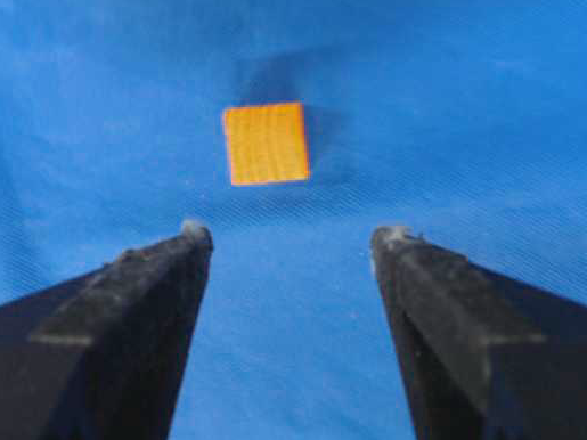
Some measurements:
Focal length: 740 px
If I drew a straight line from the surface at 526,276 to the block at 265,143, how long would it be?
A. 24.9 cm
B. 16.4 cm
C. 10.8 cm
C
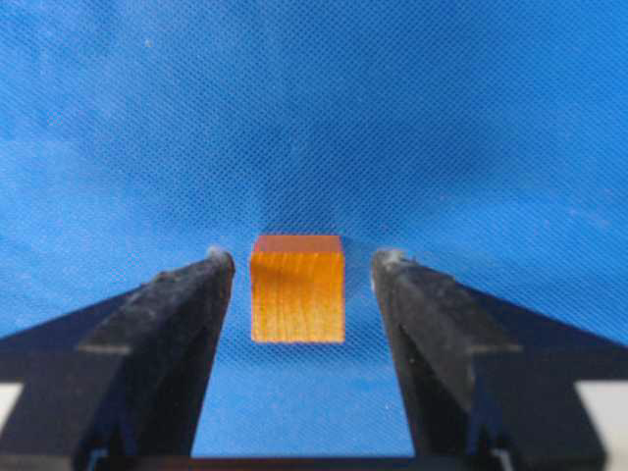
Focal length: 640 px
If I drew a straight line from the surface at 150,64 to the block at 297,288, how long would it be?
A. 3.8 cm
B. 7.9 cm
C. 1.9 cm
B
